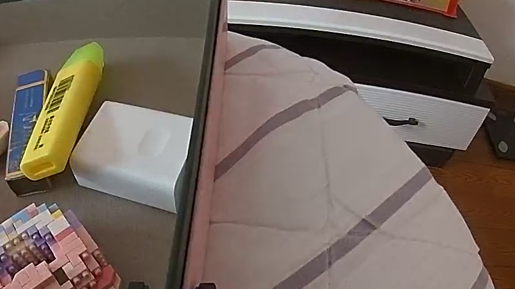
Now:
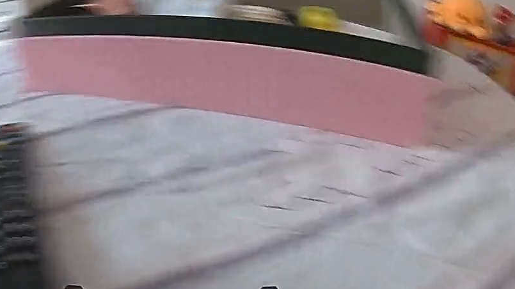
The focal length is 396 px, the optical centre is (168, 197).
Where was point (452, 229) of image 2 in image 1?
out of view
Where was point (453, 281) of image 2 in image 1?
out of view
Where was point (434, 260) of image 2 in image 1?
out of view
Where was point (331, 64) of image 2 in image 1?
out of view
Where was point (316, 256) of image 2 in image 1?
out of view
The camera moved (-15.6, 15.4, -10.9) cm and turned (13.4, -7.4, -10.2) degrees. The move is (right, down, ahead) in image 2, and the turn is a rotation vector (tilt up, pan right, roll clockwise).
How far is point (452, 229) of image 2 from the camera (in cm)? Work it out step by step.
Same point in image 1: out of view, so can't triangulate
Depth ~ 14.6 cm
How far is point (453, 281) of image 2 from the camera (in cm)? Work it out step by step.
Same point in image 1: out of view, so can't triangulate
Depth ~ 12.7 cm
